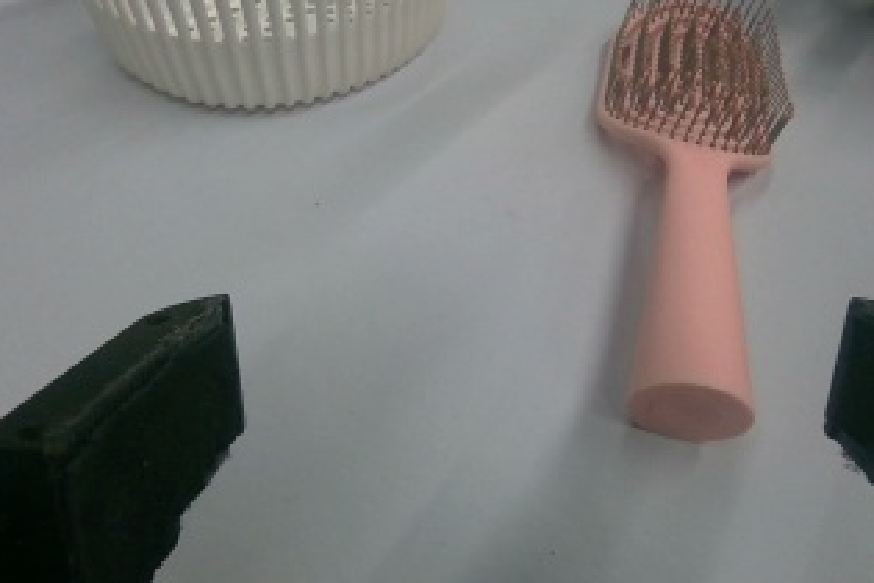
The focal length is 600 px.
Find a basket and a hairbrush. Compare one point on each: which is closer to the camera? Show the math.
Basket: pixel (253, 26), depth ≈ 20.1 cm
Hairbrush: pixel (695, 98), depth ≈ 24.8 cm
Compare the depths: 20.1 < 24.8
Answer: basket
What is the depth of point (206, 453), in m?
0.079
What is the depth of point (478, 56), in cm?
27.6
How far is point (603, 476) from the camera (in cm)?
15.8
